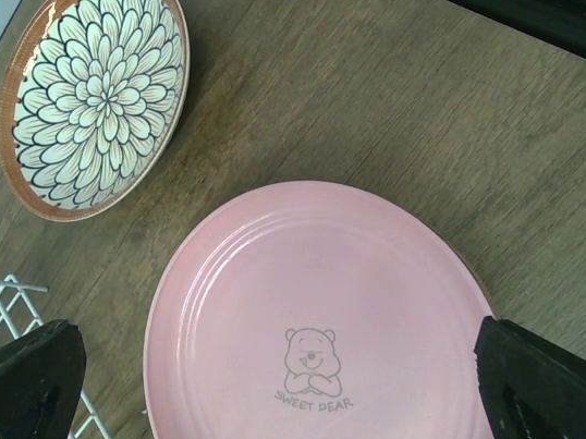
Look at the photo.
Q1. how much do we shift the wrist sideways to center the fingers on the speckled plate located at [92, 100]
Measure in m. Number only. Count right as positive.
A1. -0.159

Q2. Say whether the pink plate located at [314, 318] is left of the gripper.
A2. no

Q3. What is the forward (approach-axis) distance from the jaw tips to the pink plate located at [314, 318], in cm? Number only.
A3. 11.7

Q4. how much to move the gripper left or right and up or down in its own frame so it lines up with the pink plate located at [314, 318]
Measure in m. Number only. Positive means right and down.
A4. [0.021, 0.095]

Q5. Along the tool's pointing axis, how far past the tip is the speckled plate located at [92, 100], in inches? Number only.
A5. 11.3

